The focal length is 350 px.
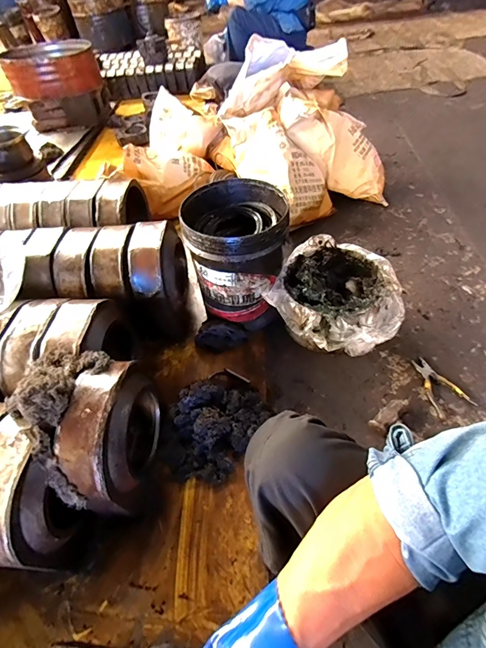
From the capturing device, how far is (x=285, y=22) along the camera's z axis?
2223 millimetres

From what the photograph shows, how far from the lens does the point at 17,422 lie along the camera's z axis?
654 mm

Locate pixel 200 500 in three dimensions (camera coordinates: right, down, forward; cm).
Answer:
(-9.9, 41.2, 81.6)

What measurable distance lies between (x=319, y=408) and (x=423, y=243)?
850mm

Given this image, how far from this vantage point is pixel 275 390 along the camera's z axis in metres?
0.99

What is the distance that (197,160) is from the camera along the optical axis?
5.169ft

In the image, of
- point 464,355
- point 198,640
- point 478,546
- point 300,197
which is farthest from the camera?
point 300,197

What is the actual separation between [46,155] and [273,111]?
134.4cm

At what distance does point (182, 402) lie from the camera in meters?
0.90

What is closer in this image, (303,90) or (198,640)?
(198,640)

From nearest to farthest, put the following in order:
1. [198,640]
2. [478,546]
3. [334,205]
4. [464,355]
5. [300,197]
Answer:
1. [478,546]
2. [198,640]
3. [464,355]
4. [300,197]
5. [334,205]

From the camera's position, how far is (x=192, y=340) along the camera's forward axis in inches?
44.71

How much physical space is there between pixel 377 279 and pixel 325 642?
874mm

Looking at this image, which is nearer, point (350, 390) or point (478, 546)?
point (478, 546)

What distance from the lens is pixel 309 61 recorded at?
144.9 centimetres

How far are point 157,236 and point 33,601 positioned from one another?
879 millimetres

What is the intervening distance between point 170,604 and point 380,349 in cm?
83.1

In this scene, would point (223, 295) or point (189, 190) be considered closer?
point (223, 295)

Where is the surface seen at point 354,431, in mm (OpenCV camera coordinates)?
(284, 275, 894)

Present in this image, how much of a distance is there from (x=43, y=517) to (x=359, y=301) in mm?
902

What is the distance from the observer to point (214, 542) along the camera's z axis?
2.482 ft

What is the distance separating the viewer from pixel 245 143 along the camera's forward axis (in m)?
1.47

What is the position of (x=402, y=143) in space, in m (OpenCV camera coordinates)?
(0.850, -0.962, 1.859)
